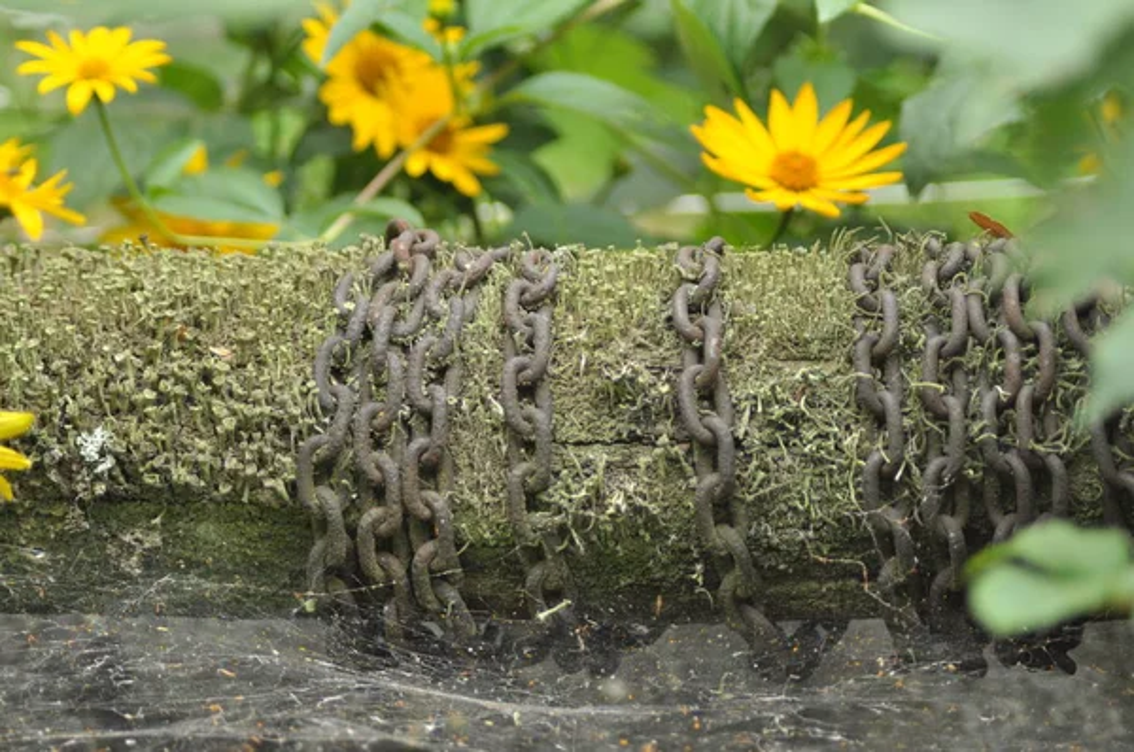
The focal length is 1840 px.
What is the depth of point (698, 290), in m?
0.499
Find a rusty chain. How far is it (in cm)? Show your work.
Position in the image: (717, 450)
Edges: (687, 246), (758, 666)
Size in pixels = sqrt((758 - 687)^2 + (666 - 246)^2) = 426 px
True size: about 11.3 cm
Depth = focal length * true size / size in pixels = 1840 * 11.3 / 426 = 48.8 cm
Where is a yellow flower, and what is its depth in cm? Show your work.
Position in the image: (798, 153)
Edges: (694, 135), (900, 172)
Size in pixels = sqrt((900 - 694)^2 + (172 - 135)^2) = 209 px
True size: about 6.7 cm
Depth = focal length * true size / size in pixels = 1840 * 6.7 / 209 = 59.0 cm
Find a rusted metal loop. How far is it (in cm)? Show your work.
Position in the image: (711, 348)
Edges: (707, 388), (717, 301)
Size in pixels = sqrt((717 - 707)^2 + (388 - 301)^2) = 88 px
True size: about 2.3 cm
Depth = focal length * true size / size in pixels = 1840 * 2.3 / 88 = 48.1 cm
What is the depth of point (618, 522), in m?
0.493
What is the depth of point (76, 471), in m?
0.507
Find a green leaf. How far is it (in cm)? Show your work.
Position in the image: (584, 99)
Edges: (511, 89), (649, 112)
Size in pixels = sqrt((649 - 511)^2 + (112 - 89)^2) = 140 px
True size: about 5.0 cm
Depth = focal length * true size / size in pixels = 1840 * 5.0 / 140 = 65.7 cm
